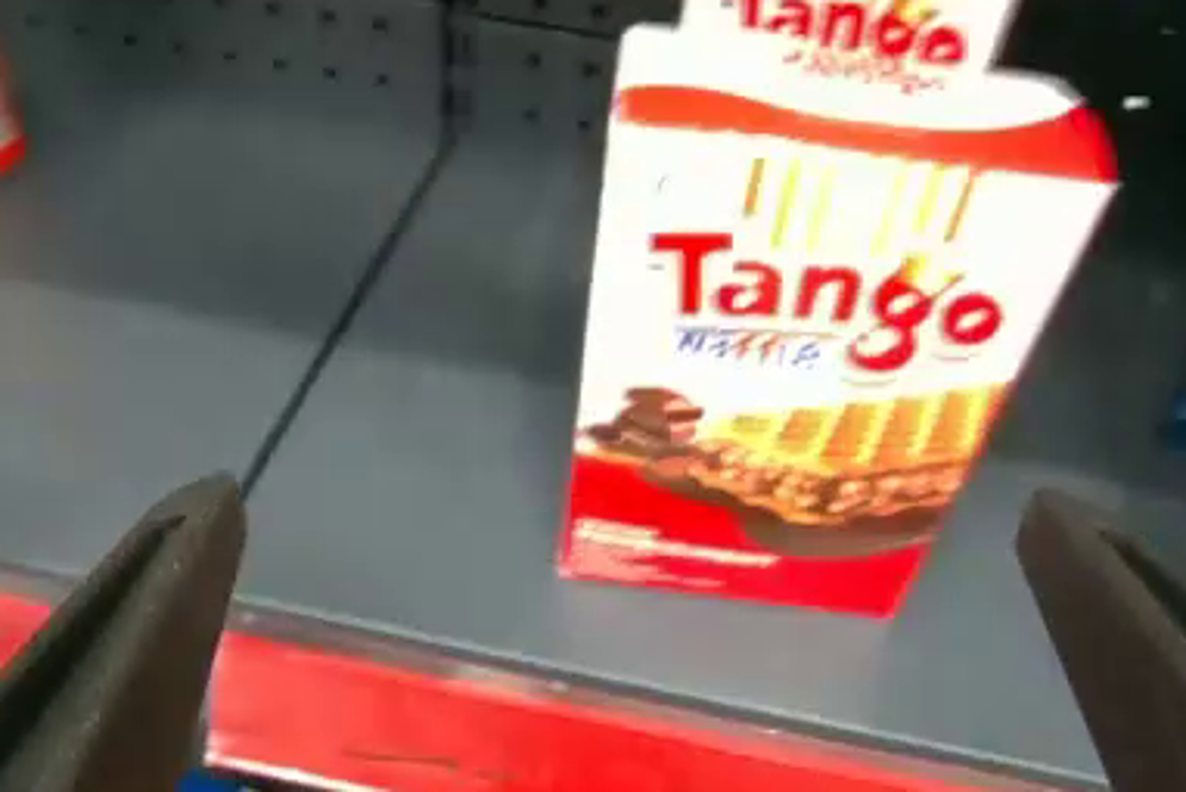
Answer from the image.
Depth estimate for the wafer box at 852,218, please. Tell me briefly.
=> 21.5 cm from the camera.
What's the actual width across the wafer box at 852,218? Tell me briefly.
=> It's about 10.1 cm across.
